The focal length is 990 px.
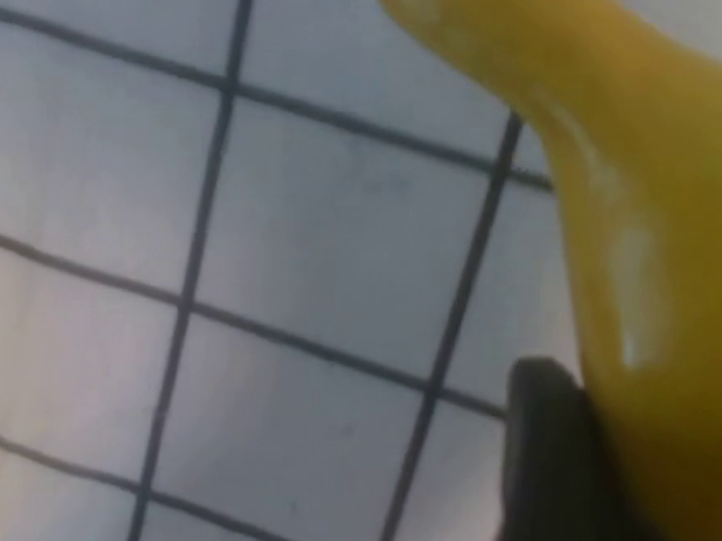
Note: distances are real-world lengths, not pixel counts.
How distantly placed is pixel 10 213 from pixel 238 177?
50 millimetres

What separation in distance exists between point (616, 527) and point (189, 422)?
0.467ft

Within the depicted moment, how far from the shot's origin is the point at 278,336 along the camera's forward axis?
0.20 meters

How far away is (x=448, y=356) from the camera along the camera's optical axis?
18.9 centimetres

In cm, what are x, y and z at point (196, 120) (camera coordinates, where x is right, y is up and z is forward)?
(-3.1, 2.9, 18.9)

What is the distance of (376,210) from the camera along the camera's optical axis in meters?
0.18

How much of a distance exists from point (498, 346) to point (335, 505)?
4.8 cm

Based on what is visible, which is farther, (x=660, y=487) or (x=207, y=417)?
(x=207, y=417)

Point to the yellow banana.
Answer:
(690, 300)

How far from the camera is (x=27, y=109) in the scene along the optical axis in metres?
0.20

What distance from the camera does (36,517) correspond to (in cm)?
21.8

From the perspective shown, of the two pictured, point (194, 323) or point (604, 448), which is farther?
point (194, 323)

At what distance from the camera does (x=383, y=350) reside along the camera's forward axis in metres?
0.19

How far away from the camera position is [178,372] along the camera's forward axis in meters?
0.20

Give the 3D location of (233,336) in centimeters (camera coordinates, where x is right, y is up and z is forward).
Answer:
(-2.5, -1.3, 19.8)

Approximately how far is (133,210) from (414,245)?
2.22 inches

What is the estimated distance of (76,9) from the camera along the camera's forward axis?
0.19 m
